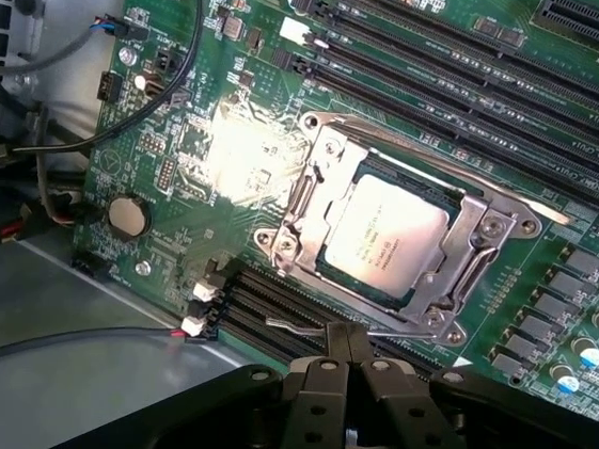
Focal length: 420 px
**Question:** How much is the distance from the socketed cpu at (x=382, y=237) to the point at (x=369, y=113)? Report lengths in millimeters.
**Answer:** The distance is about 49 millimeters.

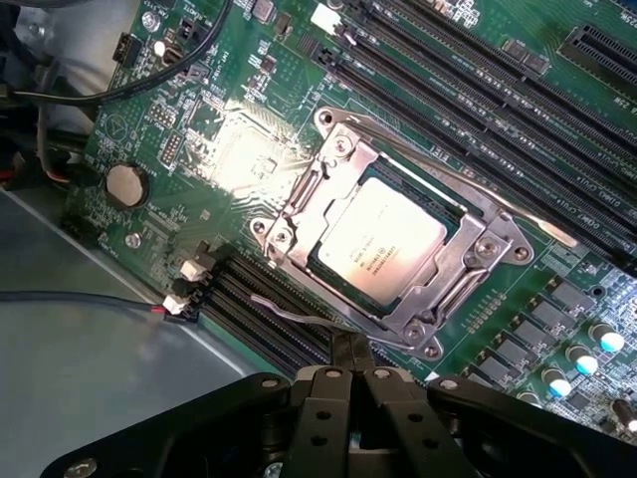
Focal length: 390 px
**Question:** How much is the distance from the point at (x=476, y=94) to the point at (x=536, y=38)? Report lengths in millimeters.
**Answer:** The distance is about 27 millimeters.

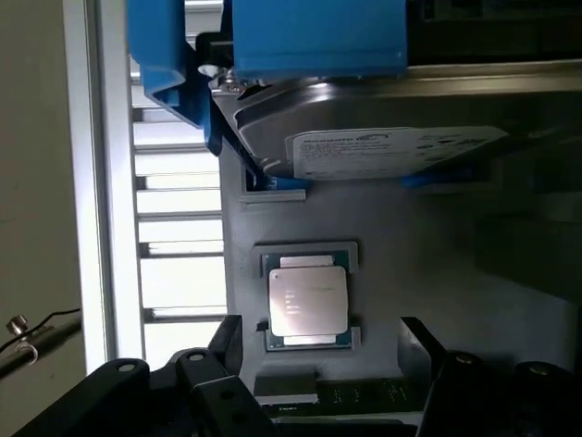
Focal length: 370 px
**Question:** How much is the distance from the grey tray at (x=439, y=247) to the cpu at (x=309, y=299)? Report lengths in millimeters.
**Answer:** The distance is about 80 millimeters.

